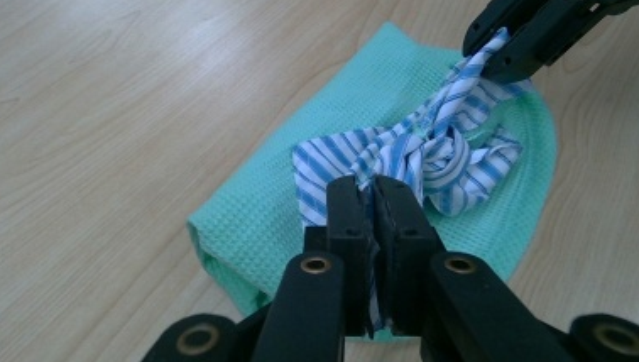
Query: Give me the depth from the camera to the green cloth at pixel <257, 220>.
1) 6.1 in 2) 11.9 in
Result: 1)
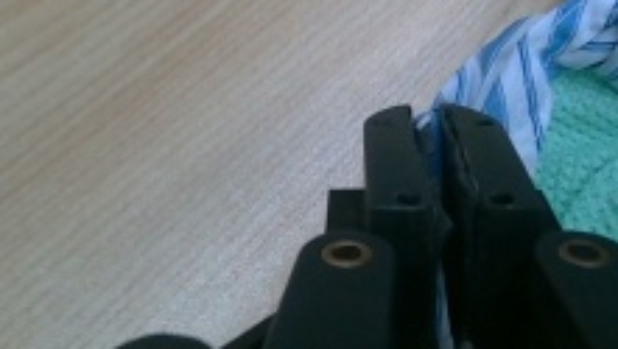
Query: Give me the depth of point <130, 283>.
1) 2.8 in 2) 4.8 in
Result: 2)
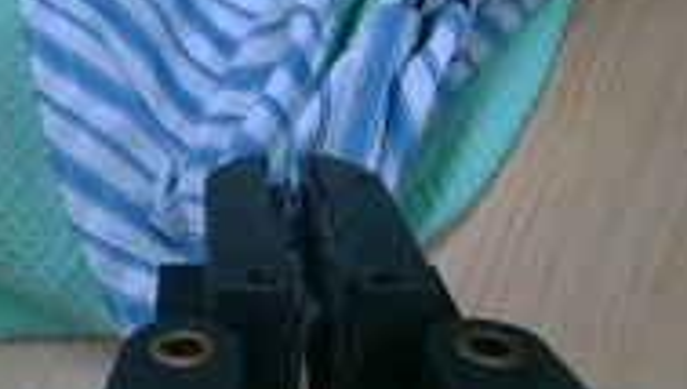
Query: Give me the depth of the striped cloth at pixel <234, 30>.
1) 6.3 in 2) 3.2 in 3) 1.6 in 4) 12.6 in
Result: 1)
